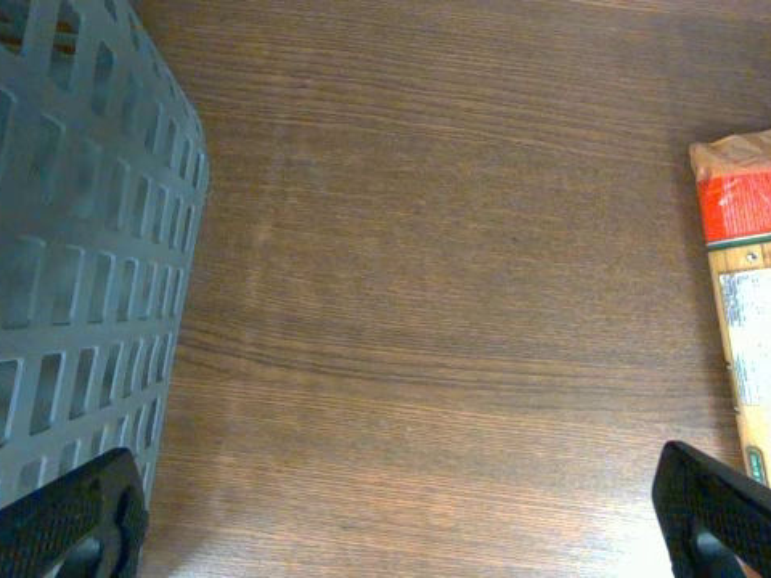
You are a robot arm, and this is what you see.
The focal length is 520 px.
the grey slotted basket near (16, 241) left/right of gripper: left
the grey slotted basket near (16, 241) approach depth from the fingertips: 8.6 cm
